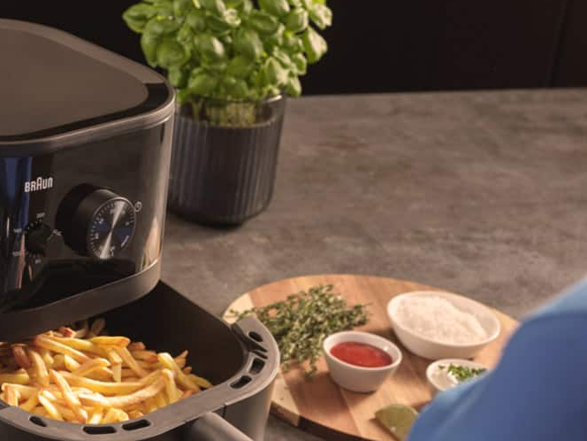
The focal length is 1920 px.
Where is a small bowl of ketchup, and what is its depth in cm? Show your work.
Position in the image: (361, 360)
Opposite edges: (323, 354), (399, 365)
Size in pixels = √((399 - 323)² + (365 - 354)²) = 77 px
Real size ≈ 6.5 cm
Depth = focal length · real size / size in pixels = 1920 · 6.5 / 77 = 162.1 cm
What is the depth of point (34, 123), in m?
1.333
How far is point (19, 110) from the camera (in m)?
1.350
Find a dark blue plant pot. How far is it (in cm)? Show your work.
Position in the image: (224, 159)
Opposite edges: (194, 220), (254, 102)
Size in pixels = √((254 - 194)² + (220 - 102)²) = 132 px
Real size ≈ 12.9 cm
Depth = focal length · real size / size in pixels = 1920 · 12.9 / 132 = 187.6 cm
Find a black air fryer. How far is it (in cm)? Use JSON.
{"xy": [5, 258], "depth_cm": 133.1}
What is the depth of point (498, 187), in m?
2.116
